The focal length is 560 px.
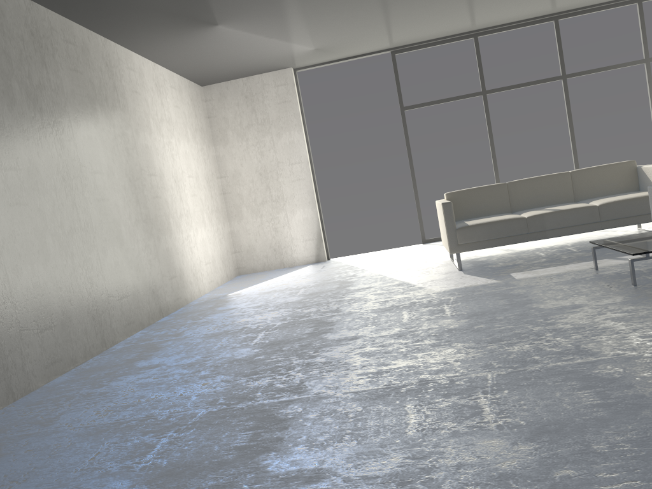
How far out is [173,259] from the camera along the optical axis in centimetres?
553

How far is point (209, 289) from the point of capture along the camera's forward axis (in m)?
6.35

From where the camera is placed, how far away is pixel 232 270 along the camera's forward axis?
7292mm

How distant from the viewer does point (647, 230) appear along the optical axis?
5079mm

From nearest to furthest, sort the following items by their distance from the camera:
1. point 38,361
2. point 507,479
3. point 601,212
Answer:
point 507,479, point 38,361, point 601,212

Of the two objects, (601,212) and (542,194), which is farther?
(542,194)

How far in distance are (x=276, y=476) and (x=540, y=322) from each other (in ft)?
5.56

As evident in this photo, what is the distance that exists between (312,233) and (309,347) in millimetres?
4228

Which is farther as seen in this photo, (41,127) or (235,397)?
(41,127)

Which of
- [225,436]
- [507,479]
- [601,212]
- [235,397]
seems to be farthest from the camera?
[601,212]

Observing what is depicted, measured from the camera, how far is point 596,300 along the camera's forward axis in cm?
307

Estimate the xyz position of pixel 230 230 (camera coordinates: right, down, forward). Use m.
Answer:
(-1.25, -0.18, 7.44)

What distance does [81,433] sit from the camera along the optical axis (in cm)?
241

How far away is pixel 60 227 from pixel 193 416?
2.05m

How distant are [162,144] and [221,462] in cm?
443

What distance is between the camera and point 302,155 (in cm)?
722

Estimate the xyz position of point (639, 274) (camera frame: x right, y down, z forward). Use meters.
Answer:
(1.93, 0.19, 3.48)

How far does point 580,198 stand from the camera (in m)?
5.16

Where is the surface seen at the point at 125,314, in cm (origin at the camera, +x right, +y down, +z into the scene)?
(-158, 55, 445)

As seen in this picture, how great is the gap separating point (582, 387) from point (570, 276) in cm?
200

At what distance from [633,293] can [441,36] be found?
478 centimetres

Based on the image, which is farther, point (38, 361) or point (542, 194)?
point (542, 194)

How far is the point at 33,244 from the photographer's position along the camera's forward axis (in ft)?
11.5
